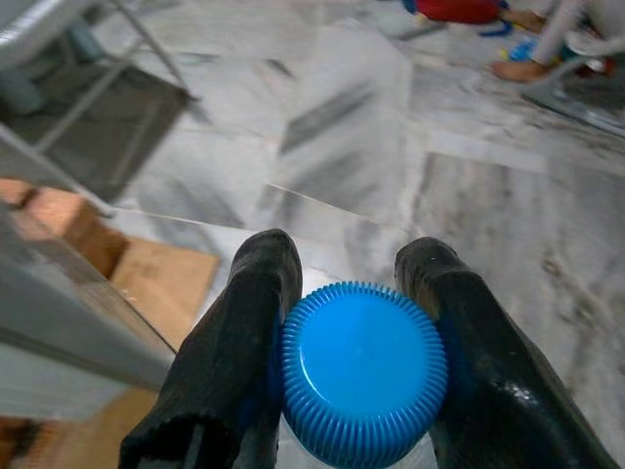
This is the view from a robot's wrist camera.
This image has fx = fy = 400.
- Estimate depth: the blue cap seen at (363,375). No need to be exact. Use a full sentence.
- Seen from the camera, the blue cap seen at (363,375) lies at a depth of 6 centimeters.
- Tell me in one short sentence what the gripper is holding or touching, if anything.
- The gripper is holding something with a round, ridged blue top.
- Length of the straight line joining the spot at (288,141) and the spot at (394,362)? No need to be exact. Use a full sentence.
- The actual distance between the spot at (288,141) and the spot at (394,362) is close to 102 centimeters.
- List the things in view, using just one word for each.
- cap, gripper, floor, foot, bricks, frame
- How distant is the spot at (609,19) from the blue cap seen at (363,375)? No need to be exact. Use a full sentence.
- Between the blue cap seen at (363,375) and the spot at (609,19), the distance is 127 centimeters.
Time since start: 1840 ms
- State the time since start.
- 1840 ms
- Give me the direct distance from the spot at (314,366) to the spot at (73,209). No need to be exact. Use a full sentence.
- A straight line from the spot at (314,366) to the spot at (73,209) would be 82 centimeters long.
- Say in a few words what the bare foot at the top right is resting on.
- On the marble-patterned floor.
